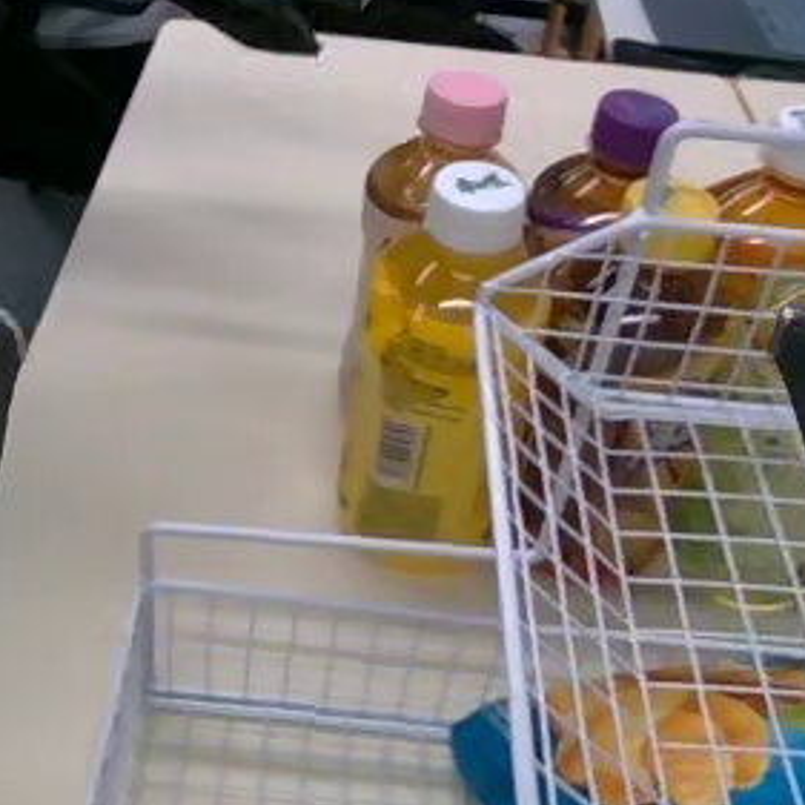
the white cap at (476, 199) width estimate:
0.030 meters
